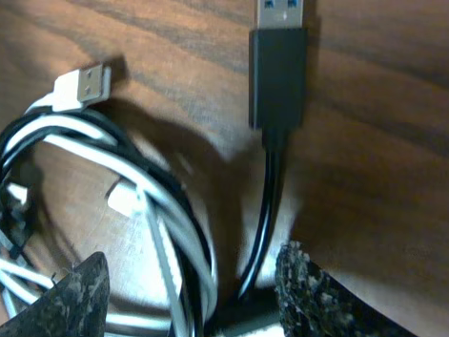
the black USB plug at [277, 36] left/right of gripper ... right
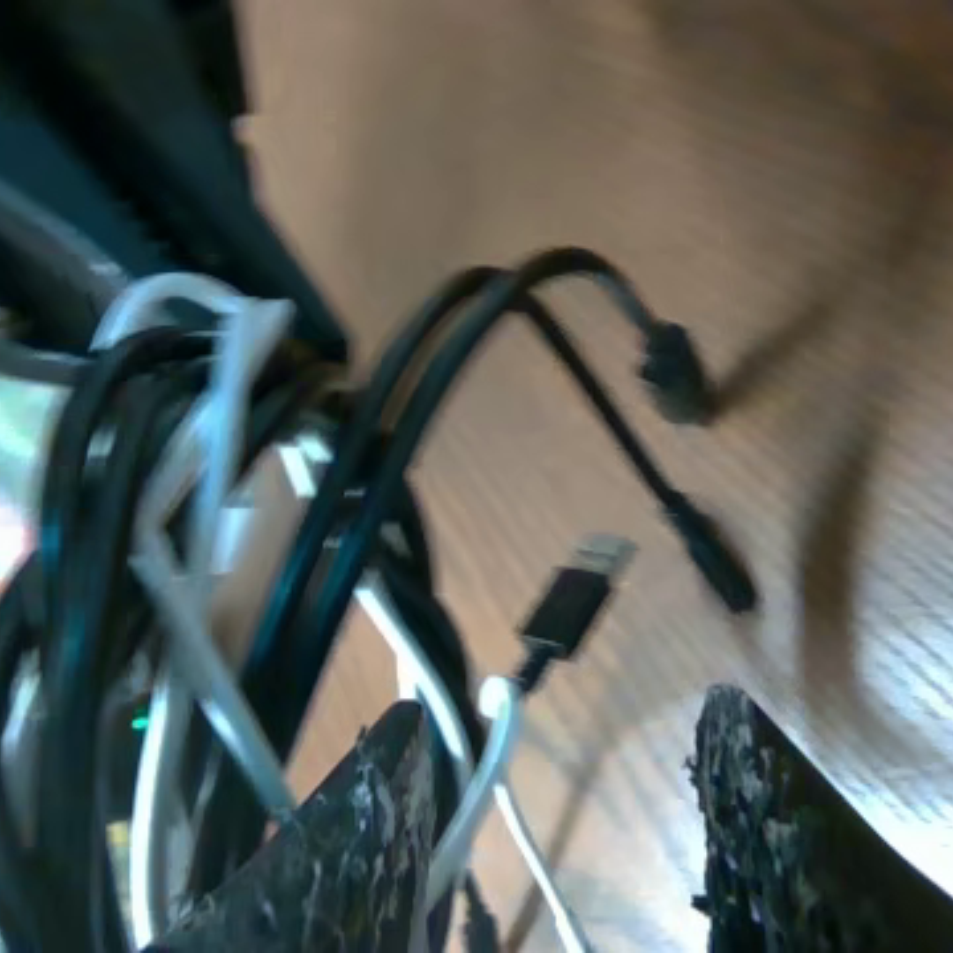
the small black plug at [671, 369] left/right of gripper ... right
